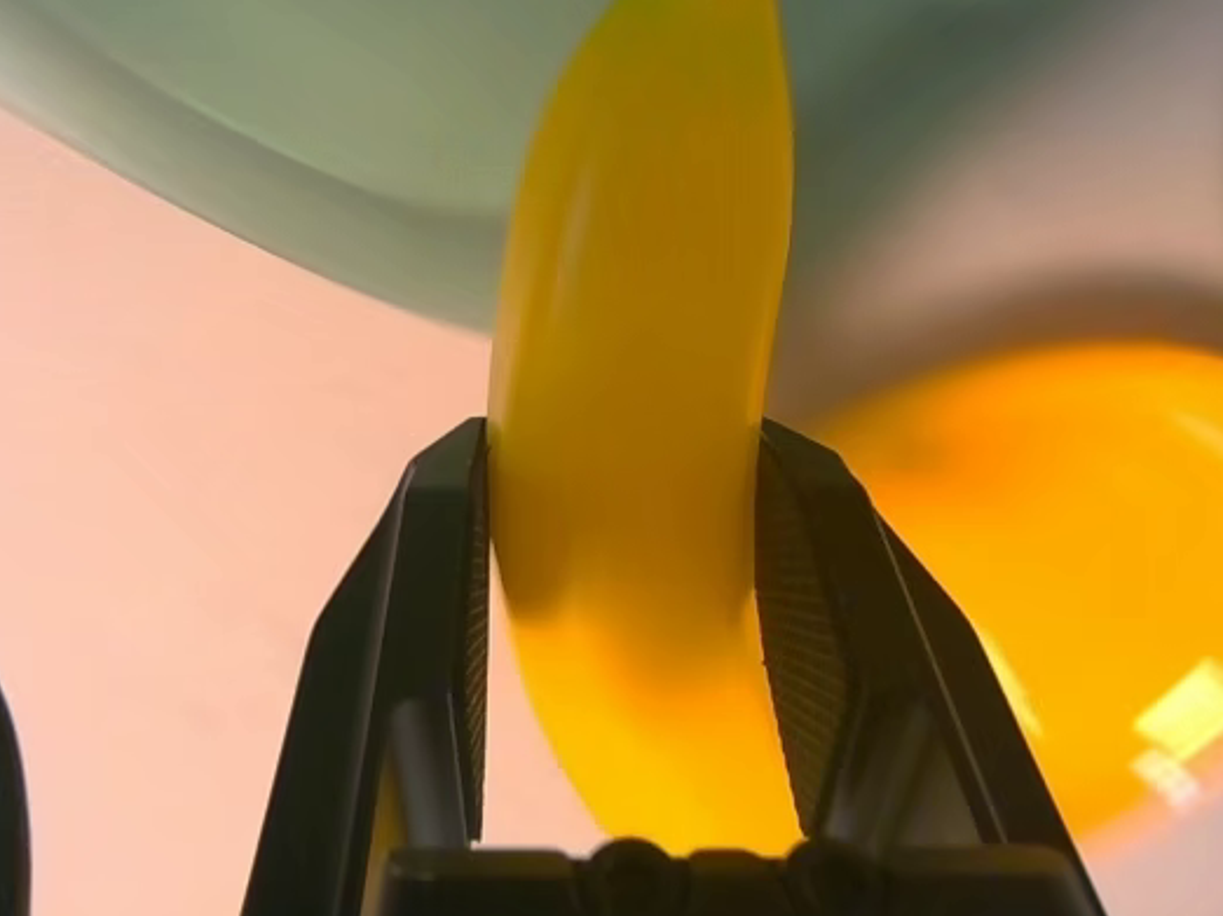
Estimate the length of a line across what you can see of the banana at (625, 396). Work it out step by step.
True span ≈ 3.4 cm
Opposite edges: (490, 397), (764, 395)
Span in pixels = √((764 - 490)² + (397 - 395)²) = 274 px
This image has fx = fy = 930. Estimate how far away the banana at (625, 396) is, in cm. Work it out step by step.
Distance = focal length · true span / span in pixels = 930 · 3.4 / 274 = 11.5 cm
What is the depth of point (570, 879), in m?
0.061
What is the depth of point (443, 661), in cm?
8.2
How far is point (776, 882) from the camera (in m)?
0.061
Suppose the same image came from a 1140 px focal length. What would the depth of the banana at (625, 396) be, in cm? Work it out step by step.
Distance = focal length · true span / span in pixels = 1140 · 3.4 / 274 = 14.1 cm
